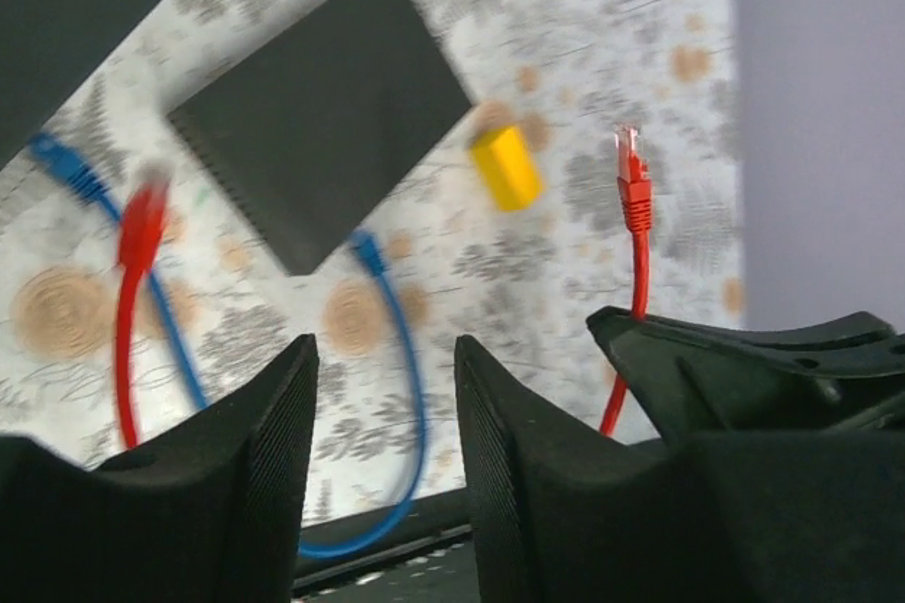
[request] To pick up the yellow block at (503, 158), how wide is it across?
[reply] That'd be about 0.035 m.
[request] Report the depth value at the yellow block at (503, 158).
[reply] About 0.397 m from the camera.
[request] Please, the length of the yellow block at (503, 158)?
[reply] 0.054 m, roughly.
